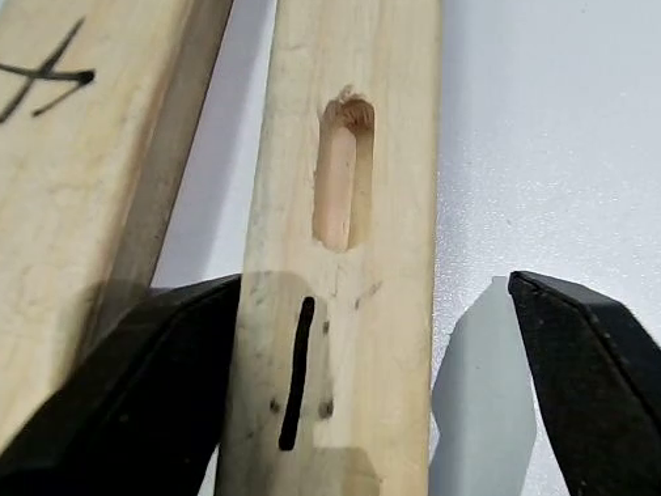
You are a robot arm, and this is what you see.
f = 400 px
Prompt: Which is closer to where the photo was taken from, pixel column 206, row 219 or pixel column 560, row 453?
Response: Pixel column 560, row 453.

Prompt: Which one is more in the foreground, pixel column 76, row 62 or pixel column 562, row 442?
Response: Pixel column 562, row 442.

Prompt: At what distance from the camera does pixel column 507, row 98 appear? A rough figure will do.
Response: About 12 cm.

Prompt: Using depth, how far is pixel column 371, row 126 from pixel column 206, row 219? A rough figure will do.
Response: About 6 cm.

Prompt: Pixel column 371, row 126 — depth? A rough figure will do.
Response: About 9 cm.

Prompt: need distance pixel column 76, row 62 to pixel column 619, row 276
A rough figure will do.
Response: About 16 cm.

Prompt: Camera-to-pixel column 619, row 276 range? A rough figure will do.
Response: About 10 cm.

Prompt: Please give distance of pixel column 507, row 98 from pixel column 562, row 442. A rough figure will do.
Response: About 10 cm.

